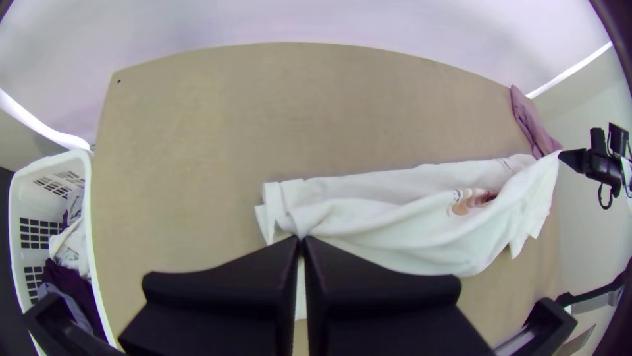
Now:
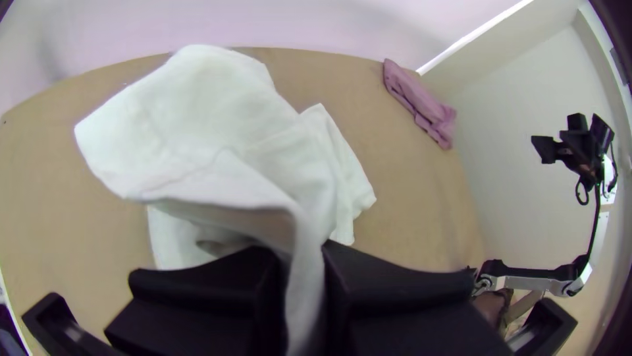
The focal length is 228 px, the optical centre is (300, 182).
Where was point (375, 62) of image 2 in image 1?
[505, 88]
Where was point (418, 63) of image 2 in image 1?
[530, 88]
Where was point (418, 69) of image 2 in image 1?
[529, 94]
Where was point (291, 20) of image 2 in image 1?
[444, 36]
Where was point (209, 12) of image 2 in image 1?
[379, 12]
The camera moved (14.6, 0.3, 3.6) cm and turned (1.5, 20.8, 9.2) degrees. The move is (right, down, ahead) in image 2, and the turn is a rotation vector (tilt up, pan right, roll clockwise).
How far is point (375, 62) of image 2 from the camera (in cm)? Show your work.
Same point in image 1: (505, 88)
Lens distortion: too large to triangulate
Depth ≈ 55.9 cm
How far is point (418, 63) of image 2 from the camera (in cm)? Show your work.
Same point in image 1: (530, 88)
Lens distortion: too large to triangulate
Depth ≈ 83.2 cm
